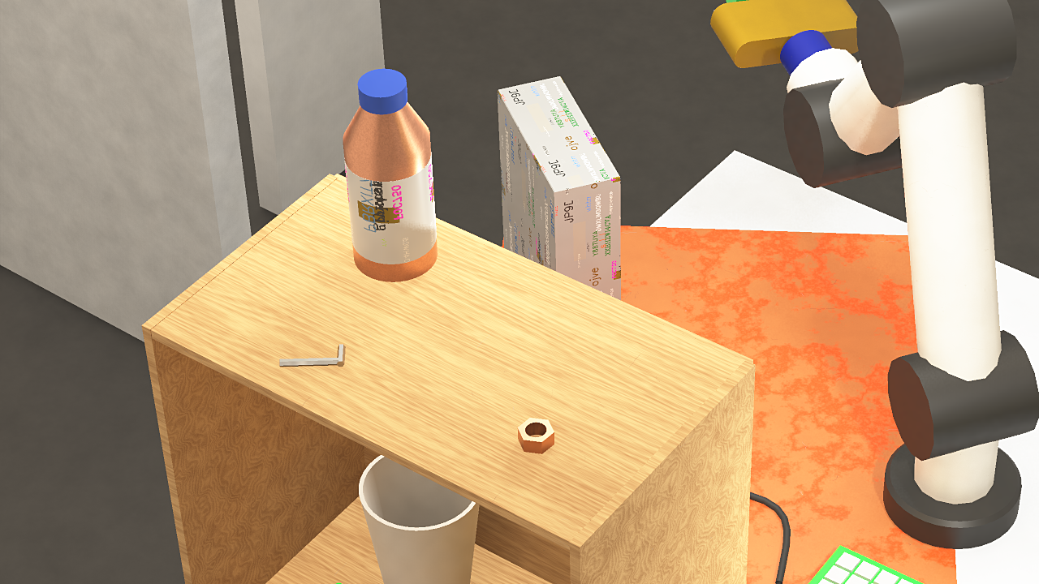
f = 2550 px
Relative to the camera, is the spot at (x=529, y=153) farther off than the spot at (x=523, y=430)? Yes
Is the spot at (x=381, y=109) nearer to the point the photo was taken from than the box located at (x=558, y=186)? Yes
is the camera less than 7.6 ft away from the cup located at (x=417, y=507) Yes
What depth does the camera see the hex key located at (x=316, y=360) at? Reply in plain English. The hex key located at (x=316, y=360) has a depth from the camera of 5.2 ft.
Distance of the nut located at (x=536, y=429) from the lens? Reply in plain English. The nut located at (x=536, y=429) sits 5.0 ft from the camera.
